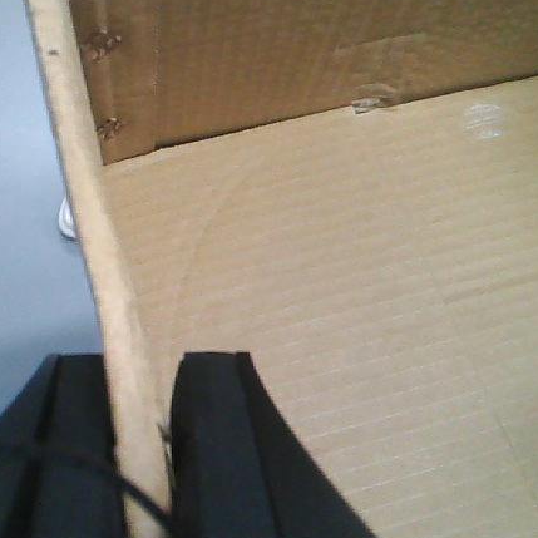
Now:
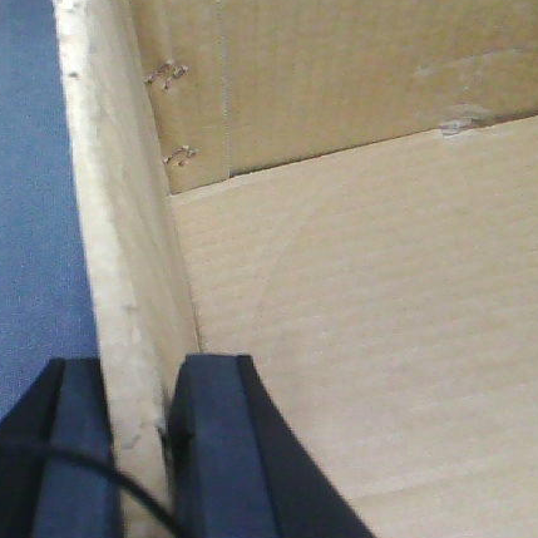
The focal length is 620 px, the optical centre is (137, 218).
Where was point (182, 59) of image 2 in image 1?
[116, 29]
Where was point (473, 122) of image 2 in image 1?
[381, 101]
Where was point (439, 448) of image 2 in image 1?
[350, 408]
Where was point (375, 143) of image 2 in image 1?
[291, 118]
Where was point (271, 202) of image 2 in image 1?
[193, 175]
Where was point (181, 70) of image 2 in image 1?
[114, 41]
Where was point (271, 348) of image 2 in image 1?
[196, 319]
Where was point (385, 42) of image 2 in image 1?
[308, 20]
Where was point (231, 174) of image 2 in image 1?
[156, 147]
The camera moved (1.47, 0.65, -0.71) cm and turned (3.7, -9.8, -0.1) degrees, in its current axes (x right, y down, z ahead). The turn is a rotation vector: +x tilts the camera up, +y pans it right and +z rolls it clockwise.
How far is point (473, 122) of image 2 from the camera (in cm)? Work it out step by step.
Match in image 1: (381, 101)
Lens distortion: small
With the camera's turn undone = (381, 101) rotated by (-3.7, 9.8, 0.1) degrees = (510, 134)
Disparity in x = 510 - 473 = 37 px
Pixels from centre = 510 - 137 = 373 px
Depth = (focal length × move right - pixels from centre × move ahead) / disparity = (620 × 1.47 - 373 × (-0.71)) / 37 = (911.4 - (-264.83)) / 37 = 1176.23 / 37 = 31.8 cm
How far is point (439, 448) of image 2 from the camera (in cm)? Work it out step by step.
Match in image 1: (350, 408)
Lens distortion: small
With the camera's turn undone = (350, 408) rotated by (-3.7, 9.8, 0.1) degrees = (484, 471)
Disparity in x = 484 - 439 = 45 px
Pixels from centre = 484 - 137 = 347 px
Depth = (focal length × move right - pixels from centre × move ahead) / disparity = (620 × 1.47 - 347 × (-0.71)) / 45 = (911.4 - (-246.37)) / 45 = 1157.77 / 45 = 25.7 cm
